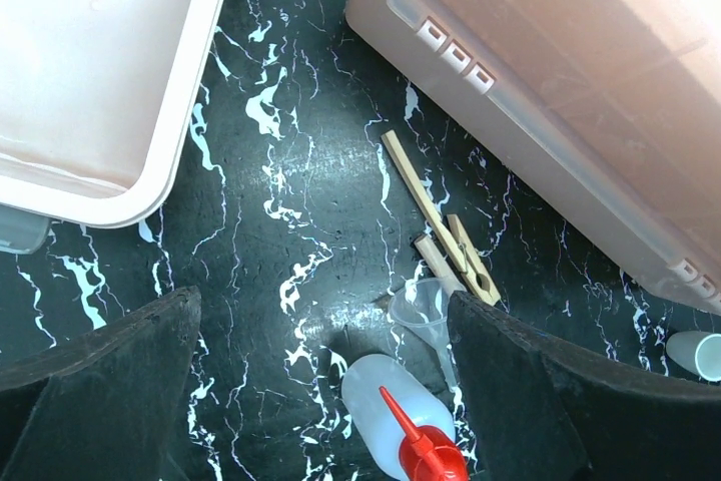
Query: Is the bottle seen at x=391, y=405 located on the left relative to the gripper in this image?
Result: No.
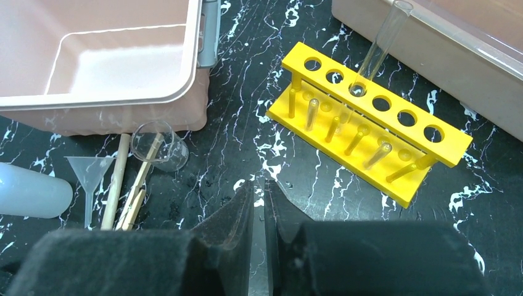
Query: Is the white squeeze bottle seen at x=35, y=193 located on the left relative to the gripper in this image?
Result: Yes.
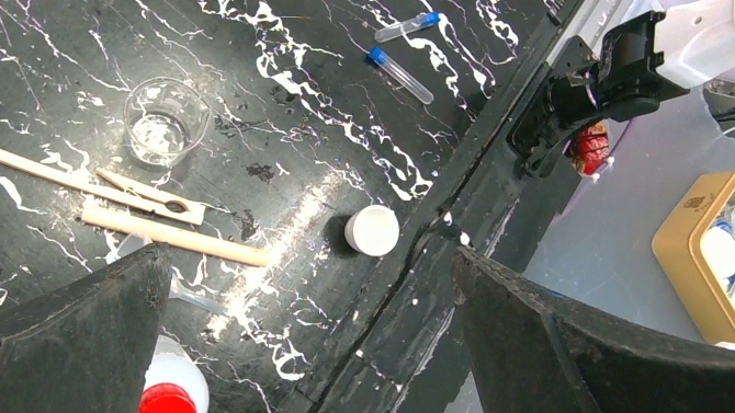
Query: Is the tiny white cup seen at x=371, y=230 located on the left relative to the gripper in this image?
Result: No.
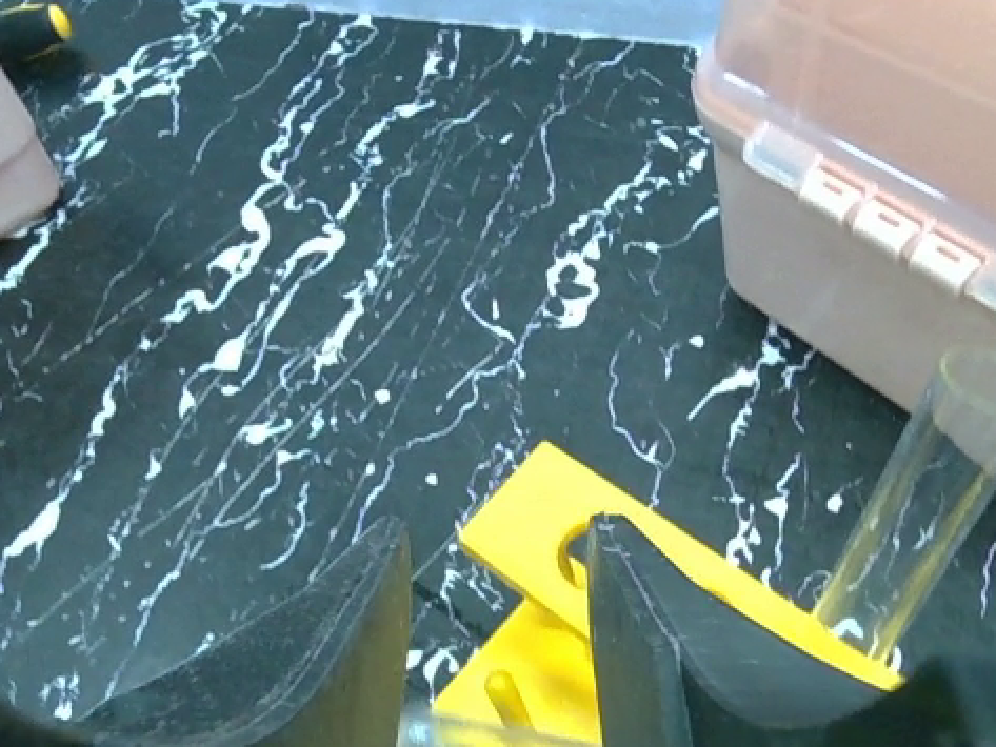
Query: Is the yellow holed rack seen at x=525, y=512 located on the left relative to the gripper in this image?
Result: No.
